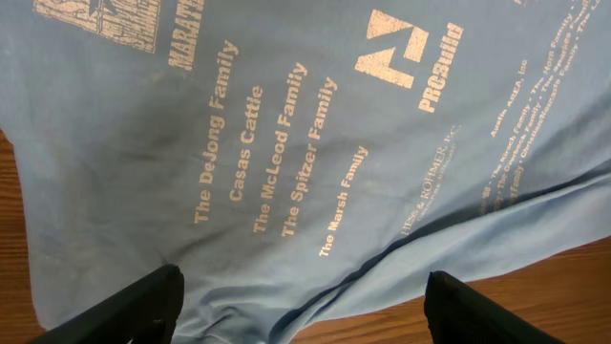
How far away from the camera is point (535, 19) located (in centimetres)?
20.8

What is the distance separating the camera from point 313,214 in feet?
0.715

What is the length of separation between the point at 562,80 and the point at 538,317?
0.228 m

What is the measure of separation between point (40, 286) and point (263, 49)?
0.665 ft

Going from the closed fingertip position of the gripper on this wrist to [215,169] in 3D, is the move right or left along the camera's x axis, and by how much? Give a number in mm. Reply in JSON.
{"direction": "left", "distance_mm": 56}

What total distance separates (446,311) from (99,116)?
0.190 meters

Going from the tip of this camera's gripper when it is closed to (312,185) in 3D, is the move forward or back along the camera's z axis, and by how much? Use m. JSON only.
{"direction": "forward", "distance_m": 0.116}

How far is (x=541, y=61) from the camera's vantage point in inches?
8.59

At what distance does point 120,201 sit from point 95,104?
5.8cm

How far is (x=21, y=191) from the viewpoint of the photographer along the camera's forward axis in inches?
6.90

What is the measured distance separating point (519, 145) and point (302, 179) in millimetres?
171

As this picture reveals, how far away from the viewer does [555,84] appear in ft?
0.742

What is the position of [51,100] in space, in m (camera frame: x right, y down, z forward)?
(-0.137, -0.038, 0.165)

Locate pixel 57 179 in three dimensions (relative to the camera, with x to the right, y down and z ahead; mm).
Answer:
(-143, 4, 177)

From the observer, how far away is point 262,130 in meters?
0.193

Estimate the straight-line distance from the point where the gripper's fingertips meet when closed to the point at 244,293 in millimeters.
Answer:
148

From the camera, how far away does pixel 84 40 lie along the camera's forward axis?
0.160 m

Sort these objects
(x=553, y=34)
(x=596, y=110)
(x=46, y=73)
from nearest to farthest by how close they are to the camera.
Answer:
1. (x=46, y=73)
2. (x=553, y=34)
3. (x=596, y=110)

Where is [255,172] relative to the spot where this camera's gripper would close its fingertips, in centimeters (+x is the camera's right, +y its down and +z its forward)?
(-3.2, -3.4, 10.5)

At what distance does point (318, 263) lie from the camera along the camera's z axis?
0.756 ft

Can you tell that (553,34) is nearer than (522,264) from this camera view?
Yes

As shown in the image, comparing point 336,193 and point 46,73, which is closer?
point 46,73

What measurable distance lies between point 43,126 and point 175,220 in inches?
3.44

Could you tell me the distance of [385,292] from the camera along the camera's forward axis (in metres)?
0.253

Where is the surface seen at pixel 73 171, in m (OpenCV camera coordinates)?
(-0.134, 0.000, 0.178)

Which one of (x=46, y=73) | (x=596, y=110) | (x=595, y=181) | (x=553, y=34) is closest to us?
(x=46, y=73)

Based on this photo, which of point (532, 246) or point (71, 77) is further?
point (532, 246)
